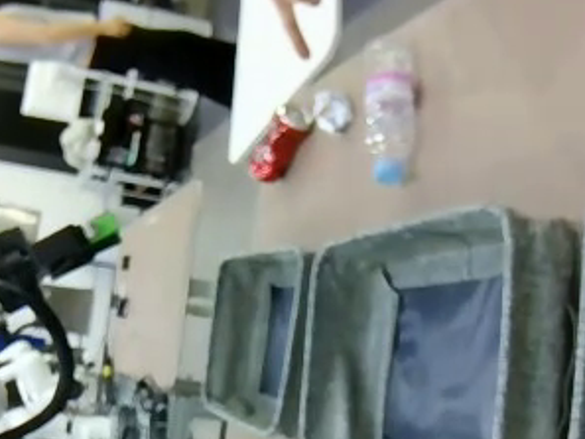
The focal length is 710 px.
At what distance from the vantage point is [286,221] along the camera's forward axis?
3.493 ft

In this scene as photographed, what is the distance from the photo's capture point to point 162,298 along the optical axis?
2242 millimetres

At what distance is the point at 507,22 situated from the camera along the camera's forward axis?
2.144 ft

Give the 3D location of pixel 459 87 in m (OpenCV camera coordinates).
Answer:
(0.169, -0.136, 0.712)

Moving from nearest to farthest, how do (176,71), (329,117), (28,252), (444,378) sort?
(444,378) → (28,252) → (329,117) → (176,71)

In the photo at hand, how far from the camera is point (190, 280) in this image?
206.8 cm

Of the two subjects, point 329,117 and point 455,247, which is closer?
point 455,247

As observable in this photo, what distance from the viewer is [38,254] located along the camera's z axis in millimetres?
786

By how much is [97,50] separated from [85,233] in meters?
3.142

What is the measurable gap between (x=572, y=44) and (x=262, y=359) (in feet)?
2.124

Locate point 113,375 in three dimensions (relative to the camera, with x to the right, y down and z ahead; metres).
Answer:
(-0.647, 0.558, 2.514)

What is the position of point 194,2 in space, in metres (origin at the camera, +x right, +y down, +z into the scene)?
(-0.632, -1.486, 4.748)

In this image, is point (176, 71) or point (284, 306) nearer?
point (284, 306)

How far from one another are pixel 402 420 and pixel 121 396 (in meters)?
1.902

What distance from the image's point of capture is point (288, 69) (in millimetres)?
1606

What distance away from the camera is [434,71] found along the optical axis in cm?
76.1

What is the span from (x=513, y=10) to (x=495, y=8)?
0.028 m

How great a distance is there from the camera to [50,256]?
0.787 m

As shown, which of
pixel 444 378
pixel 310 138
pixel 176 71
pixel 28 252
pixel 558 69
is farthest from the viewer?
pixel 176 71

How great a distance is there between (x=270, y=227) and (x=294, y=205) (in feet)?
0.279

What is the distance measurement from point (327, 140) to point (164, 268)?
1424mm

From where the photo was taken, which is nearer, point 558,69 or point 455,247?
point 558,69

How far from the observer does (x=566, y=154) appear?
1.818ft
